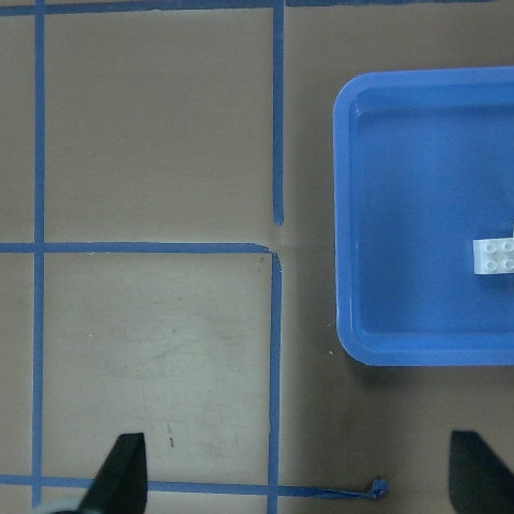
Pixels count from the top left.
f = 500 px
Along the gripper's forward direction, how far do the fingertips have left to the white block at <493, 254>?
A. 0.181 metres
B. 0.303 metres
B

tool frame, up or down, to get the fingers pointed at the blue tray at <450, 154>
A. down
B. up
B

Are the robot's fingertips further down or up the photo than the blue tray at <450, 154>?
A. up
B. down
B

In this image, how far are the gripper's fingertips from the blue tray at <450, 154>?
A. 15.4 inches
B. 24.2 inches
A

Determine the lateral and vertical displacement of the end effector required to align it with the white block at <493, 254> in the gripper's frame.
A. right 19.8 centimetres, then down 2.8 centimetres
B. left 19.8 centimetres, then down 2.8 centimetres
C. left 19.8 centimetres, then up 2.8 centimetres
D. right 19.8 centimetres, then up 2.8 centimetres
D

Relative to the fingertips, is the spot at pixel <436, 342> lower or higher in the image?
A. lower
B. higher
B

